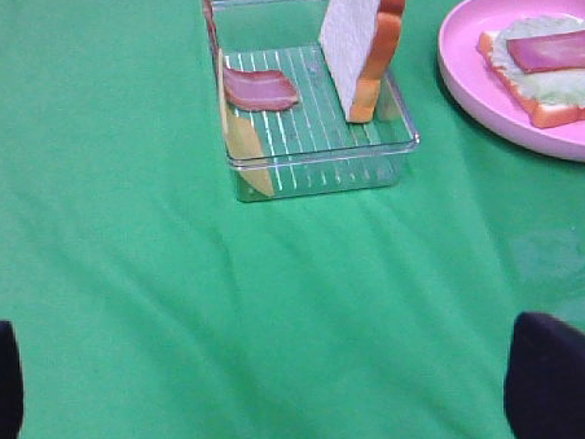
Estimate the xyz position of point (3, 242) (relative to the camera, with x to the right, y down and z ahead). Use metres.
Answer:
(-0.198, 0.016, 0.431)

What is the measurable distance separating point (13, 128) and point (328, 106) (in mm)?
253

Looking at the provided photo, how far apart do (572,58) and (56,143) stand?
41.6 cm

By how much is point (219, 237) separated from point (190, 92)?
154mm

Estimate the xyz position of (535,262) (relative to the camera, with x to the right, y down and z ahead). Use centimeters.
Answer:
(16.3, 2.8, 44.2)

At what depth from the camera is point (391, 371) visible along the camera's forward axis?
15.30 inches

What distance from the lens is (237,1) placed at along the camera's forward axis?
0.54m

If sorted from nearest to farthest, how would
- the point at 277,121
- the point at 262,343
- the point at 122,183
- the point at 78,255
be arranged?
the point at 262,343, the point at 78,255, the point at 122,183, the point at 277,121

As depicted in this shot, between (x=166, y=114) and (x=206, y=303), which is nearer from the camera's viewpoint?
(x=206, y=303)

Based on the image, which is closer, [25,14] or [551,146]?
[551,146]

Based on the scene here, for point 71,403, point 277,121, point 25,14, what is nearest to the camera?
point 71,403

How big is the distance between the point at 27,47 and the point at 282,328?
35.7cm

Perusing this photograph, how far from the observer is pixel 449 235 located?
452 millimetres

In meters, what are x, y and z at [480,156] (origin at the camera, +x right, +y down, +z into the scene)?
(0.145, -0.049, 0.501)

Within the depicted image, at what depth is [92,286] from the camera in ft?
1.36

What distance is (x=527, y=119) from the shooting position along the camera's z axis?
517mm

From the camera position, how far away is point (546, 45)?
1.754 feet

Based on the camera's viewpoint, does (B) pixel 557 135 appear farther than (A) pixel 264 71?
No

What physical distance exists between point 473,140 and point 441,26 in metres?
0.11

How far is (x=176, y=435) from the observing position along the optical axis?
359mm

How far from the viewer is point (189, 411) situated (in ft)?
1.21

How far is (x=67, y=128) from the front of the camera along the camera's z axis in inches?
19.67

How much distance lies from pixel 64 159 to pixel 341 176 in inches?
8.29
